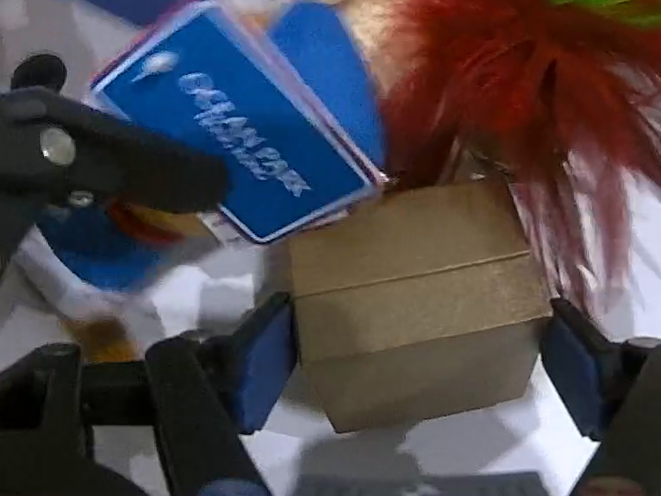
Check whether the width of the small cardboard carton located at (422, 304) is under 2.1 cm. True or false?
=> false
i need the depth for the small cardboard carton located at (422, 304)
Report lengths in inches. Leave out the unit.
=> 5.2
